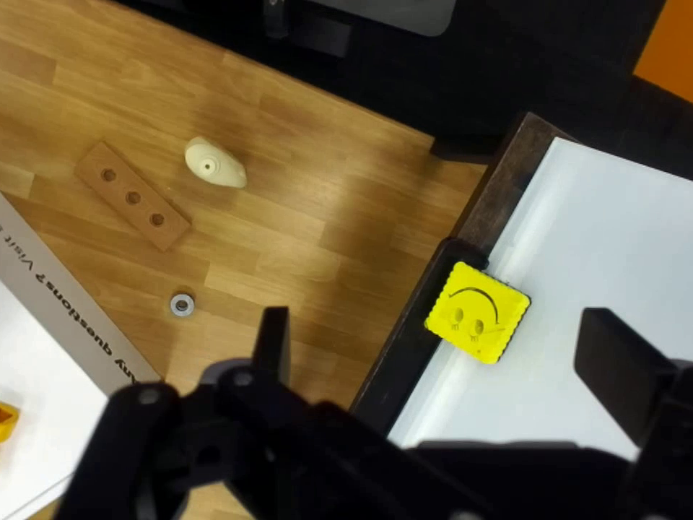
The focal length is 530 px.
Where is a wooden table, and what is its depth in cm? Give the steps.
Pixel: (308, 238)
Opposite edges: (90, 292), (198, 40)
Apparent size = sqrt((198 - 90)^2 + (292 - 40)^2) = 274 px
True size: about 27.1 cm
Depth = focal length * true size / apparent size = 530 * 27.1 / 274 = 52.4 cm
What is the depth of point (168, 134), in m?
0.511
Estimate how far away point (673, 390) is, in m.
0.110
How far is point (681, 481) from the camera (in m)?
0.078
